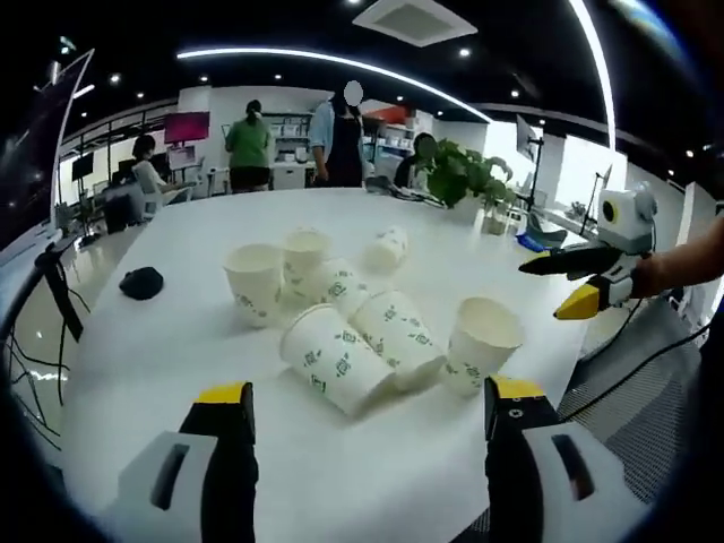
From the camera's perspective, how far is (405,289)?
380 mm

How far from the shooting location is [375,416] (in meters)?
0.183

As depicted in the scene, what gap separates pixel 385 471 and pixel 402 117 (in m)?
6.948

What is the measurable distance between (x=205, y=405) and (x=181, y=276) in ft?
1.212

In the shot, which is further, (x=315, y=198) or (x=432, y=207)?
(x=432, y=207)

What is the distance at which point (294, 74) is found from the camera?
11.366ft

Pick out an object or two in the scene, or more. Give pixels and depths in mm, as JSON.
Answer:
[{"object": "paper cups", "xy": [339, 354], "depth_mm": 174}]

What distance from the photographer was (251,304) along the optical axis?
0.785 feet

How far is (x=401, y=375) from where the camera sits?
19.1 cm

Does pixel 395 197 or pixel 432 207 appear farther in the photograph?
pixel 395 197

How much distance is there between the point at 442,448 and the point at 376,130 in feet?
14.458

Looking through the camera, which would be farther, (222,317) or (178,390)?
(222,317)

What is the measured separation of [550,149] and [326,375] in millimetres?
6190

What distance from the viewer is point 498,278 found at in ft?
1.486

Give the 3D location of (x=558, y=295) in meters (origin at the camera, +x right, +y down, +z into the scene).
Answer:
(0.435, 0.056, 0.416)

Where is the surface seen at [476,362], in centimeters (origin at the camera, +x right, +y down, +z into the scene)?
(9.2, 7.7, 17.7)

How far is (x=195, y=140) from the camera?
2.056 meters

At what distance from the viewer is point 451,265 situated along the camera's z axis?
0.486 metres
